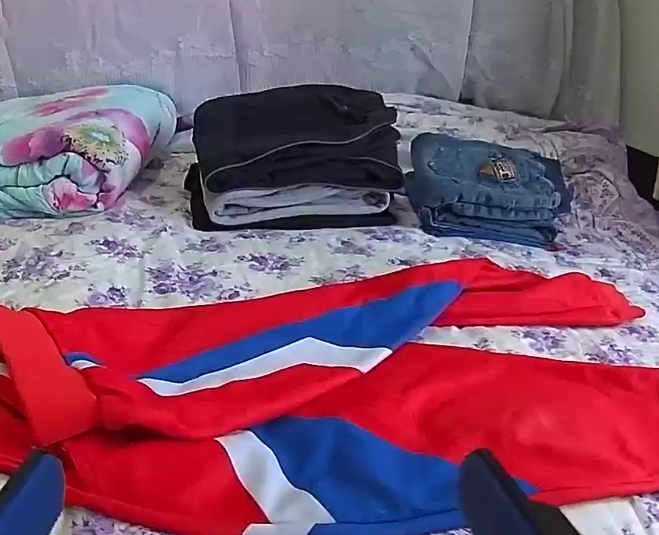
Query: Checking: how far is point (135, 288) from my camera right now?
Result: Close to 41.7 cm.
Query: Estimate the camera's range to the red track pants located at (346, 401).
Result: I'd say 30.2 cm.
Query: what is distance of point (141, 51) to the camera
Result: 84.8 cm or so.
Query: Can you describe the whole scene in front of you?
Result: You are looking at a bed with a flowery cover, where a red garment with blue and white panels is spread out in front of your gripper. Behind it are a rolled or folded floral blanket, a stack of dark and grey clothes, and some folded denim. A pale curtain hangs at the back.
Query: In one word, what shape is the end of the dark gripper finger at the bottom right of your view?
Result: Rounded
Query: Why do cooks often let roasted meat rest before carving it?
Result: Resting helps the meat hold on to its juices when it is cut.
Query: Farther one, point (67, 438) or the folded floral quilt located at (16, 158)?
Result: That's the folded floral quilt located at (16, 158).
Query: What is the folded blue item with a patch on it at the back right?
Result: It is a folded piece of denim clothing.
